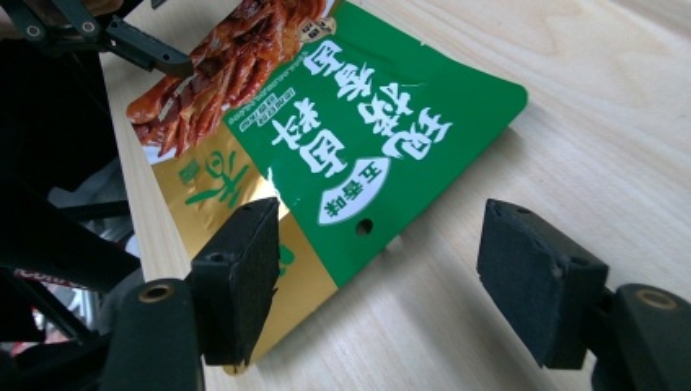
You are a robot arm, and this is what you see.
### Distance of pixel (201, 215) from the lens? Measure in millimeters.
That's 197 mm.

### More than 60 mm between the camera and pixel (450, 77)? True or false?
True

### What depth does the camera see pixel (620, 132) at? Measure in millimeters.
Its depth is about 132 mm.

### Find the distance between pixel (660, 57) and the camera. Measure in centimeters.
I'd estimate 13.6 cm.

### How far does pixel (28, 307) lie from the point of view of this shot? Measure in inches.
Close to 41.8 in.

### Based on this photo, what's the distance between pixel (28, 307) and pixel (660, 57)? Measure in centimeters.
Best guess: 147.3 cm.

